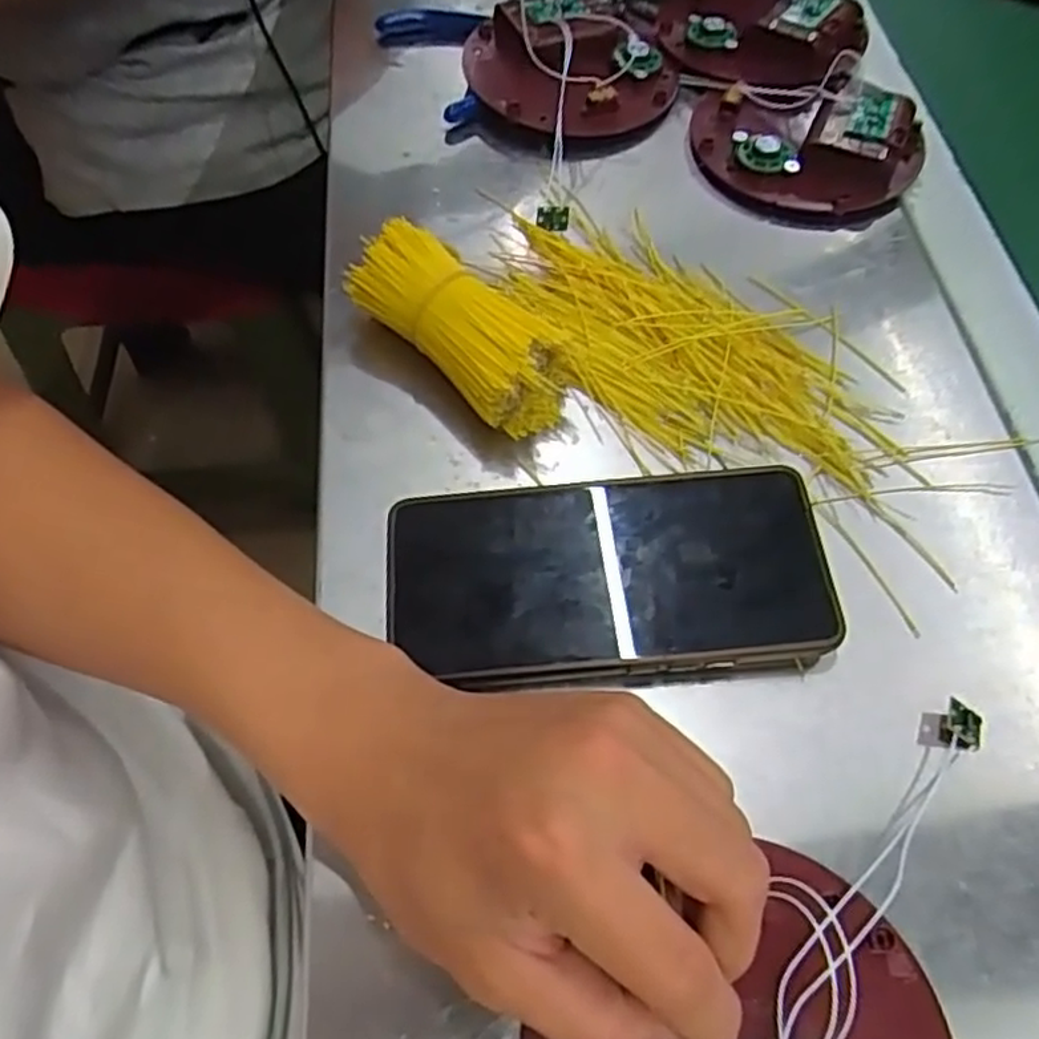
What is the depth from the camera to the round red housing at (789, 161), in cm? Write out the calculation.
Edge pixels: (694, 162), (926, 151)
Actual span across the view: about 12.0 cm
Apparent span = sqrt((926 - 694)^2 + (162 - 151)^2) = 232 px
Focal length: about 830 px
Depth = focal length * actual span / apparent span = 830 * 12.0 / 232 = 42.9 cm
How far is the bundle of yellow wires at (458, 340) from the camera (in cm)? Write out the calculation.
Edge pixels: (366, 239), (561, 419)
Actual span across the view: about 11.7 cm
Apparent span = sqrt((561 - 366)^2 + (419 - 239)^2) = 265 px
Depth = focal length * actual span / apparent span = 830 * 11.7 / 265 = 36.6 cm
